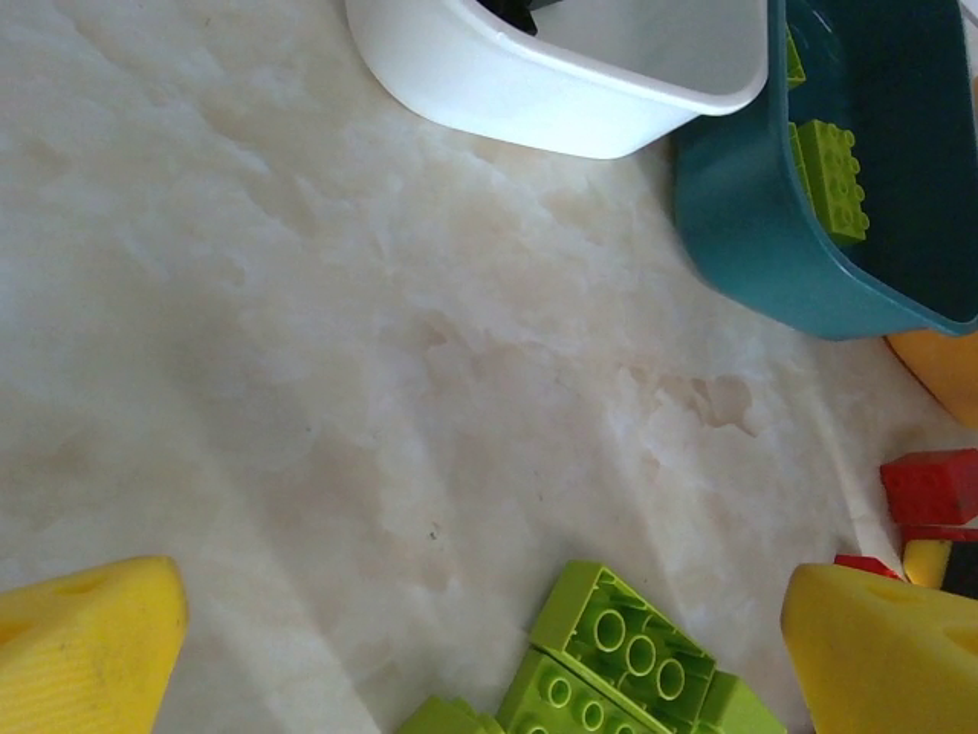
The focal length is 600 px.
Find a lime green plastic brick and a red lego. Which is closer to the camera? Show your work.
Lime green plastic brick: at (596, 626), depth: about 19.5 cm
Red lego: at (932, 485), depth: about 30.3 cm
Comparison: 19.5 < 30.3
Closer: lime green plastic brick
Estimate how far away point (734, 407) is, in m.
0.279
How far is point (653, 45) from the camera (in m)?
0.274
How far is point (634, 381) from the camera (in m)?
0.252
